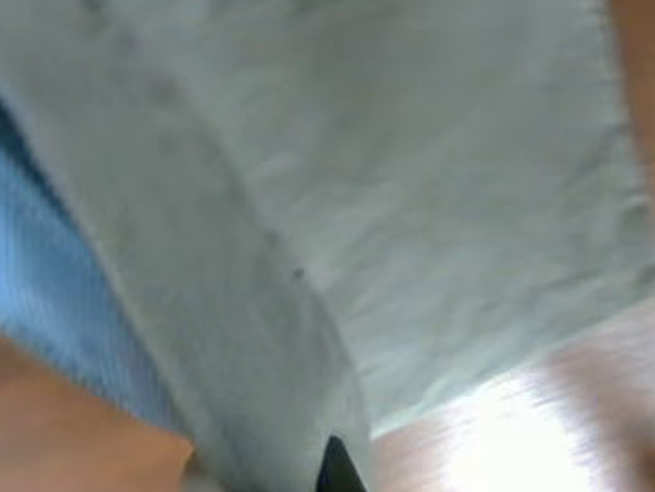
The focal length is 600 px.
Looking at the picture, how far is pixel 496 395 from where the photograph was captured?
420mm

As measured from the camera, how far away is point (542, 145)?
0.41 metres

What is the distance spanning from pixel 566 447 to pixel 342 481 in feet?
1.38

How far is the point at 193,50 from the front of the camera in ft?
1.11

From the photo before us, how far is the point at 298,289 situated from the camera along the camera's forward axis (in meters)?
0.37

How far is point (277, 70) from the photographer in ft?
1.17

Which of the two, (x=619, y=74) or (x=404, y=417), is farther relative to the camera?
(x=619, y=74)

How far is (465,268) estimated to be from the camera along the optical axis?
0.40m

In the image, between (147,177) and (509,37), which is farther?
(509,37)

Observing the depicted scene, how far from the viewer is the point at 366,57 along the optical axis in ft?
1.22

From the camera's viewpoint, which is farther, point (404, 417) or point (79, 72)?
point (404, 417)

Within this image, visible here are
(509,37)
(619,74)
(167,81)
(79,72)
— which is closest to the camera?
(79,72)

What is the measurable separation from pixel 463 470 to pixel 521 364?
85mm

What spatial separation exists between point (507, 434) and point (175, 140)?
0.992 feet

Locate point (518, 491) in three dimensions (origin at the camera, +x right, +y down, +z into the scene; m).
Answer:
(0.138, 0.178, 0.433)

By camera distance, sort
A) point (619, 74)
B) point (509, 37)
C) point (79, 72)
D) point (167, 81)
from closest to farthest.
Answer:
point (79, 72) → point (167, 81) → point (509, 37) → point (619, 74)

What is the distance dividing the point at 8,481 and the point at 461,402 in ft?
0.94

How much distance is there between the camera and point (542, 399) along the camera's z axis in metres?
0.43

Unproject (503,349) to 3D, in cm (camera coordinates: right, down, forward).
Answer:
(12.2, 7.2, 41.8)

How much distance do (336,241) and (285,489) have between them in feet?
0.99

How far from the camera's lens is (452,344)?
0.41 metres

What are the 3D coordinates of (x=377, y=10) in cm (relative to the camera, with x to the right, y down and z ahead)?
(3.0, -14.5, 37.0)

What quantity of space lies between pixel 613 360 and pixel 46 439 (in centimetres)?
39.2
